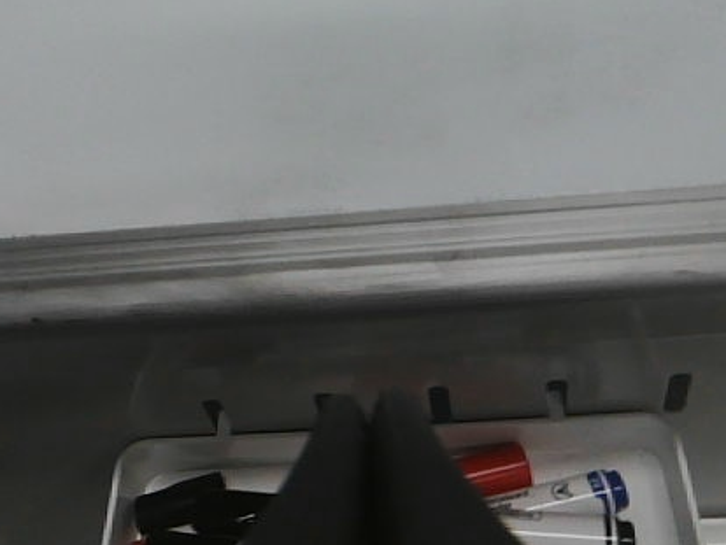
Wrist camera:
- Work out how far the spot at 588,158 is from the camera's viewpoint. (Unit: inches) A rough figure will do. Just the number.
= 7
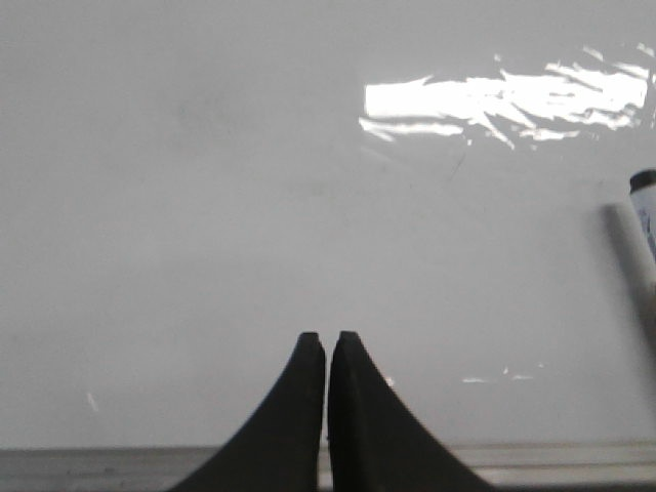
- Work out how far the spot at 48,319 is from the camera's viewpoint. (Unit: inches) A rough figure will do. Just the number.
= 9
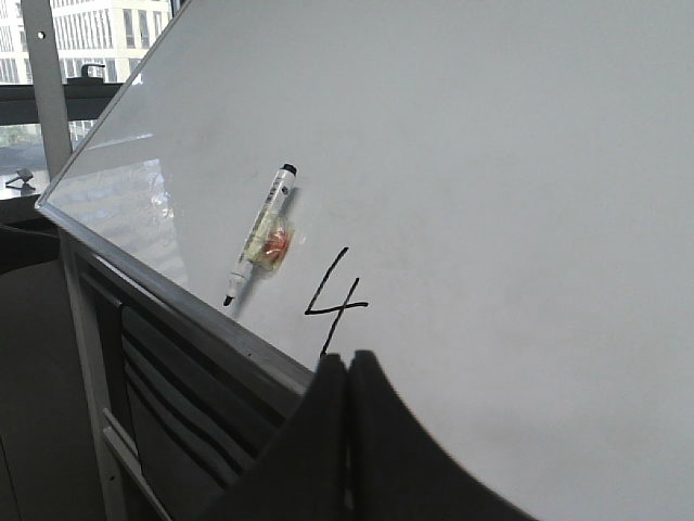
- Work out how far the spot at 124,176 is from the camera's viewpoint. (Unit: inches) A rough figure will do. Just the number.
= 27
